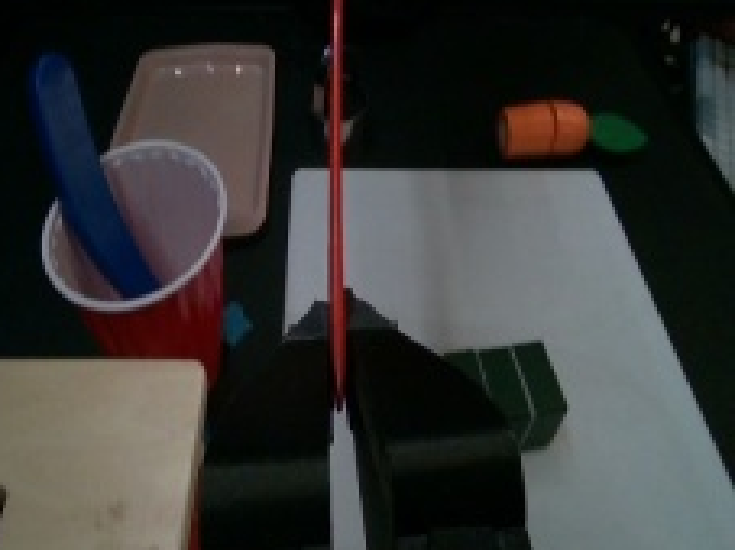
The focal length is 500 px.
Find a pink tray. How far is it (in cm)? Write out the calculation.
Position in the image: (218, 101)
Edge pixels: (114, 132), (269, 142)
Span in the image = sqrt((269 - 114)^2 + (142 - 132)^2) = 155 px
Actual span: about 15.3 cm
Distance from the camera = focal length * actual span / span in the image = 500 * 15.3 / 155 = 49.4 cm
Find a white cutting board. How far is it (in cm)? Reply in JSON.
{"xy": [633, 499], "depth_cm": 29.9}
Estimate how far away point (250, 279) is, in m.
0.401
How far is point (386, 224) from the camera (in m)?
0.427
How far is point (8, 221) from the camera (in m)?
0.444
